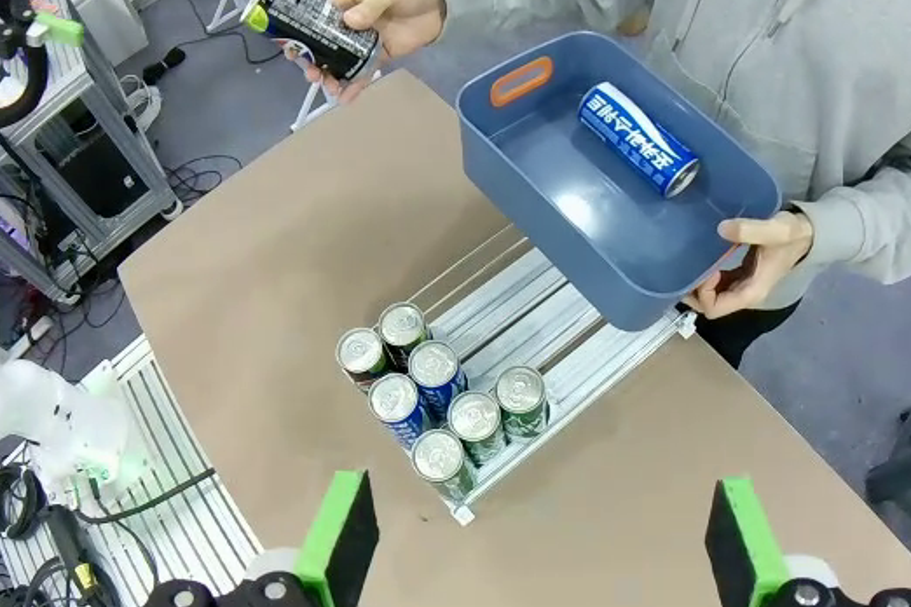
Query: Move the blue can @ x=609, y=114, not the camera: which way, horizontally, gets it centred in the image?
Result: Left
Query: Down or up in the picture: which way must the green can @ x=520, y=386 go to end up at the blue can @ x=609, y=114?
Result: Up
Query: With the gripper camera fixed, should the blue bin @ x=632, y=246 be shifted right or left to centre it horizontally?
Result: Left
